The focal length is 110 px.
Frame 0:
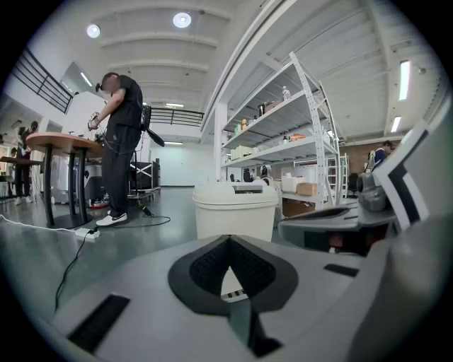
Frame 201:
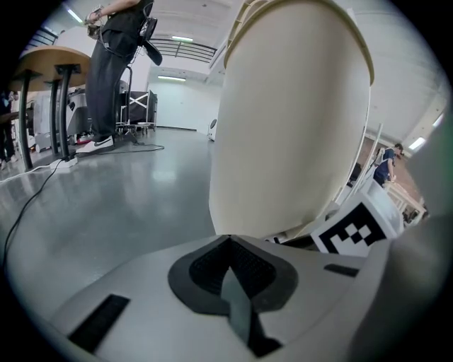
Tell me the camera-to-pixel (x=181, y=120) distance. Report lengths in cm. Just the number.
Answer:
362.4
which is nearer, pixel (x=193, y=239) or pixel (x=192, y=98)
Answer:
pixel (x=193, y=239)
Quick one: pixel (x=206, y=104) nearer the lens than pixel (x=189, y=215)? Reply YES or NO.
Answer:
NO
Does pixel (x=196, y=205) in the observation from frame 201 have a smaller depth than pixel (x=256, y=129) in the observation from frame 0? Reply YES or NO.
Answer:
YES
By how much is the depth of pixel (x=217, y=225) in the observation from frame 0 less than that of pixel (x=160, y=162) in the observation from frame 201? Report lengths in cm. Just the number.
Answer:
32.2
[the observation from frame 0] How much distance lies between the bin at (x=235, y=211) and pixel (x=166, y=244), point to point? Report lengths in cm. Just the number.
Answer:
63.9
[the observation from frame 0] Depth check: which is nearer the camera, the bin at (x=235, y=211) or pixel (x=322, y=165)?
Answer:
bin at (x=235, y=211)
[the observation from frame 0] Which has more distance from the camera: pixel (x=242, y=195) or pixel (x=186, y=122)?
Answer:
pixel (x=186, y=122)
